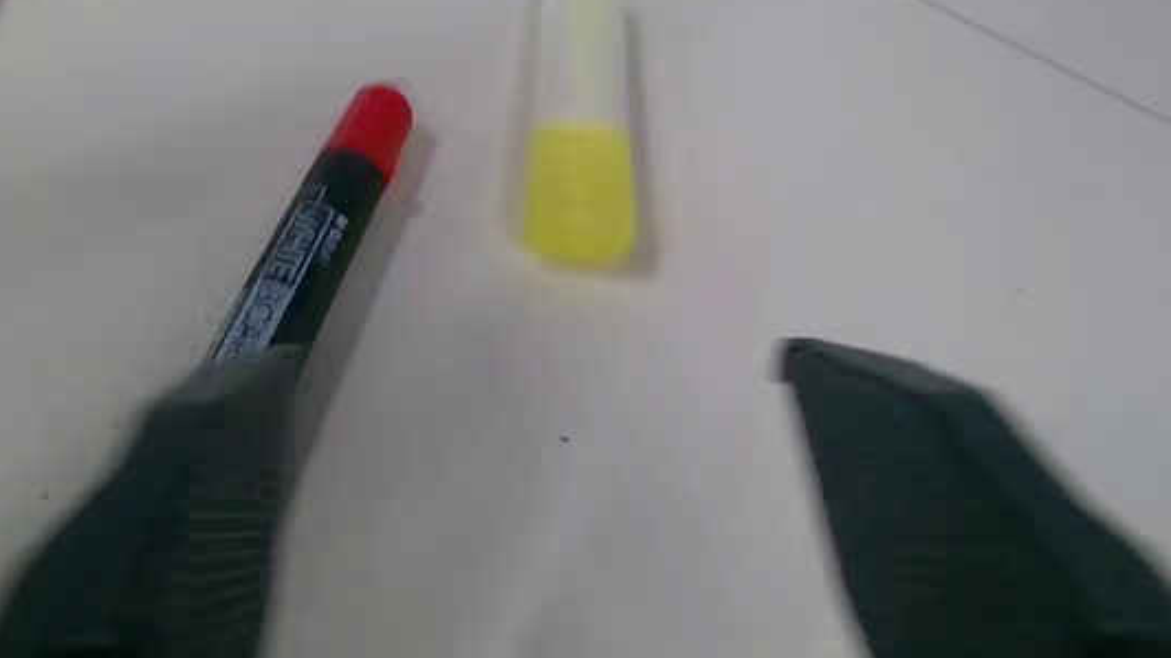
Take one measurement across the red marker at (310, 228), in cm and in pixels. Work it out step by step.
True size ≈ 1.7 cm
Edges: (284, 214), (352, 250)
Size in the image = √((352 − 284)² + (250 − 214)²) = 77 px
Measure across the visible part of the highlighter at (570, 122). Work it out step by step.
True size ≈ 2.5 cm
Edges: (533, 122), (628, 122)
Size in the image = 628 − 533 = 95 px
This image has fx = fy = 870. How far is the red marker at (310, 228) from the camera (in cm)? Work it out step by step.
Distance from the camera = focal length × true size / size in the image = 870 × 1.7 / 77 = 19.2 cm
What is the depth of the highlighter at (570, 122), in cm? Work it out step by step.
Distance from the camera = focal length × true size / size in the image = 870 × 2.5 / 95 = 22.9 cm
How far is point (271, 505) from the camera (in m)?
0.09
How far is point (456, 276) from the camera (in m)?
0.21
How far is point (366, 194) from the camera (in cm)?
19.8
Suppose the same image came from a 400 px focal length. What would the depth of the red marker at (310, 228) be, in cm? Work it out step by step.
Distance from the camera = focal length × true size / size in the image = 400 × 1.7 / 77 = 8.8 cm
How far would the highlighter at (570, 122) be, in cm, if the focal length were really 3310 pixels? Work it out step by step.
Distance from the camera = focal length × true size / size in the image = 3310 × 2.5 / 95 = 87.1 cm
